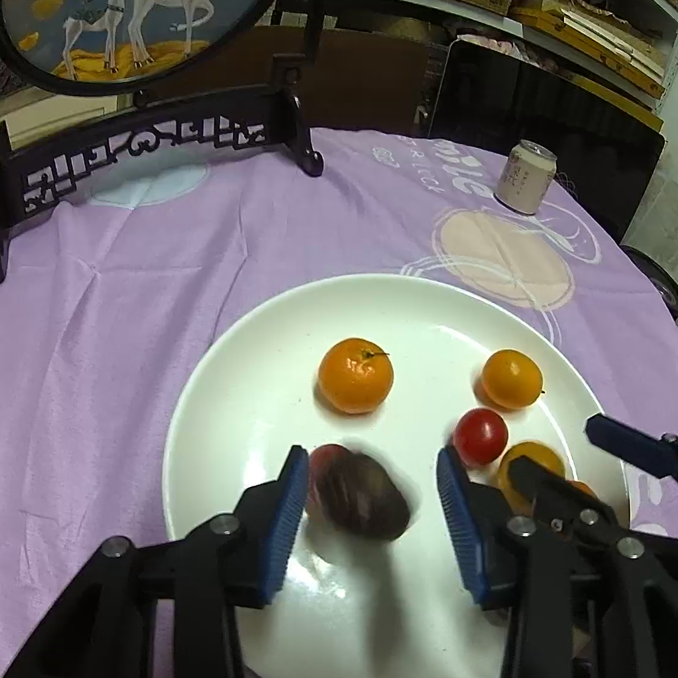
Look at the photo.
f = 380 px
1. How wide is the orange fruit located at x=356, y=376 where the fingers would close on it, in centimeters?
3.9 centimetres
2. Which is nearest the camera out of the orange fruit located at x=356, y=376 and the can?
the orange fruit
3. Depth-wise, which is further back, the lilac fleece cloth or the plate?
the lilac fleece cloth
